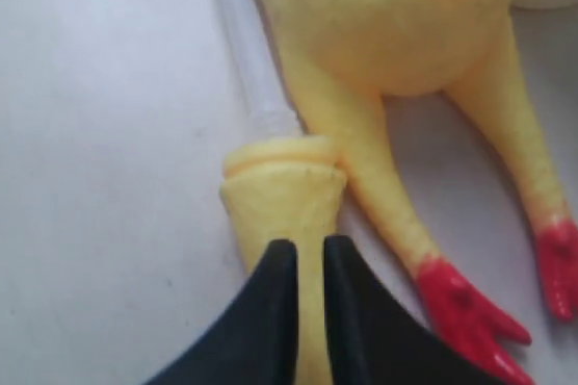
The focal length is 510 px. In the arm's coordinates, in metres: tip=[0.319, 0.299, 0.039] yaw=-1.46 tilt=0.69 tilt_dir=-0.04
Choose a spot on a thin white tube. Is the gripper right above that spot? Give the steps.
Thin white tube: pixel (247, 46)
Going straight down, the gripper lands at: (301, 285)
Error right in the image ~ -0.017 m
Error up in the image ~ 0.092 m
Image right, in the arm's axes = (cos(yaw), sin(yaw)) = (cos(-1.46), sin(-1.46)) = (0.111, -0.994)
Image up, in the arm's axes = (-sin(yaw), cos(yaw)) = (0.994, 0.111)
Move = error right * image right + error up * image up = -0.017 * (0.111, -0.994) + 0.092 * (0.994, 0.111) = (0.090, 0.027) m
Target = tip + move = (0.319, 0.299) + (0.090, 0.027) = (0.409, 0.326) m
Length of the move = sqrt(0.090**2 + 0.027**2) = 0.094 m
Lined up (within 0.02 m)? 0.094 >= 0.02, so no
